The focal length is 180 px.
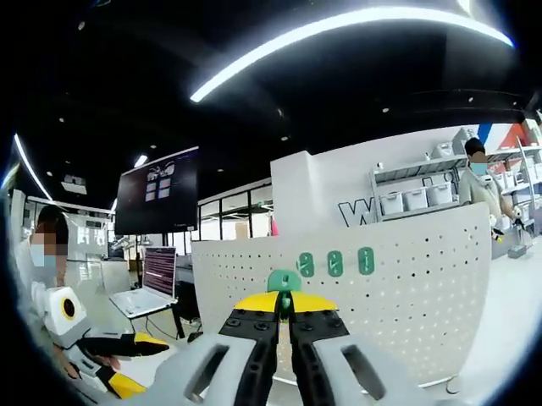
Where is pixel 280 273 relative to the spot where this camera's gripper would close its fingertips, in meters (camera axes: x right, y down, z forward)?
(-0.011, -0.006, 0.001)

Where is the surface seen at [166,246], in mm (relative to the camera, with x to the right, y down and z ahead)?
(-534, 179, 705)

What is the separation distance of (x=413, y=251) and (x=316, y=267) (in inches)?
6.50

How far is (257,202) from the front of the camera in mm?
4239

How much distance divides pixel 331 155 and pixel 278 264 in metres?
2.925

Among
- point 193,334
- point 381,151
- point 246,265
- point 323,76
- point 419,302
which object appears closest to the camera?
point 419,302

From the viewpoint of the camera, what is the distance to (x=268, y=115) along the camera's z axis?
2385mm

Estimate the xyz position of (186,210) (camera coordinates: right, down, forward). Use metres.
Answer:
(-0.359, 0.007, 0.621)

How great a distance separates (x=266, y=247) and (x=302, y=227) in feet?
8.076

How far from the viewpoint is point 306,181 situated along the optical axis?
9.345 ft

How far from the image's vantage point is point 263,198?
163.27 inches

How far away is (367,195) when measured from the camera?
8.203ft

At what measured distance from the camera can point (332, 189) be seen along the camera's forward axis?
2.832 metres

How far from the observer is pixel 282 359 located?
0.294m

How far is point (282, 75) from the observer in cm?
172.7

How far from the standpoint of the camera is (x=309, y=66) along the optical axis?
158.4 centimetres

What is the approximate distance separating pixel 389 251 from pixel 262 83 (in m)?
2.302

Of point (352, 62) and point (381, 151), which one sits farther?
point (381, 151)

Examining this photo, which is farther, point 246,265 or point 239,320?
point 246,265

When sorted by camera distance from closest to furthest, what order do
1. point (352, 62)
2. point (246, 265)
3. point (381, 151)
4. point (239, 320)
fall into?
1. point (239, 320)
2. point (246, 265)
3. point (352, 62)
4. point (381, 151)

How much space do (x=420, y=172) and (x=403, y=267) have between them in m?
2.622

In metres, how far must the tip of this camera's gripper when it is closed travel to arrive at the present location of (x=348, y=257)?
0.170

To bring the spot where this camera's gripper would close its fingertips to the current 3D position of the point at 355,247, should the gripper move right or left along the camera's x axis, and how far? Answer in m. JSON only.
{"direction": "right", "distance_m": 0.106}

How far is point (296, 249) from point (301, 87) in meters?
2.301

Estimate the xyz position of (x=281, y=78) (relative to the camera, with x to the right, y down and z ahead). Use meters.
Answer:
(0.012, -1.583, 1.763)

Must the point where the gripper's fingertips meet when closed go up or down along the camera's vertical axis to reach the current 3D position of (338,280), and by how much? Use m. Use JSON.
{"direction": "down", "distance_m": 0.063}

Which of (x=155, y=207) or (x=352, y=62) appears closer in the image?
(x=155, y=207)
